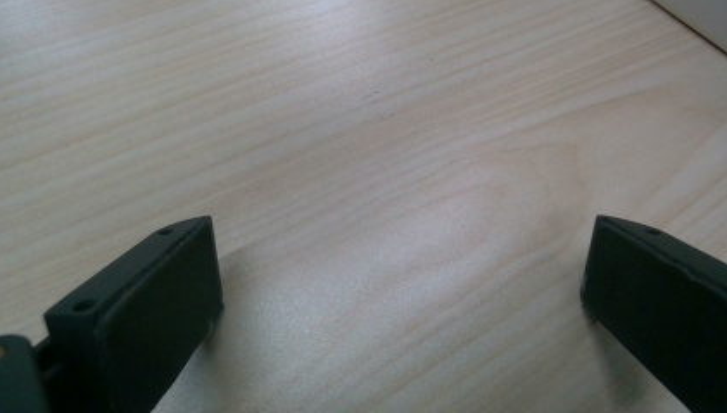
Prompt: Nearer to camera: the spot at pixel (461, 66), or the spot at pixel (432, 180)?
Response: the spot at pixel (432, 180)

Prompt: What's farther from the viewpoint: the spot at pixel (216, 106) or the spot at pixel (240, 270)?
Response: the spot at pixel (216, 106)

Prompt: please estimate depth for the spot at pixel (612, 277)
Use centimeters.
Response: roughly 8.1 cm

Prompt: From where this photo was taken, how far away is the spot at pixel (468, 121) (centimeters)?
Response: roughly 13.7 cm

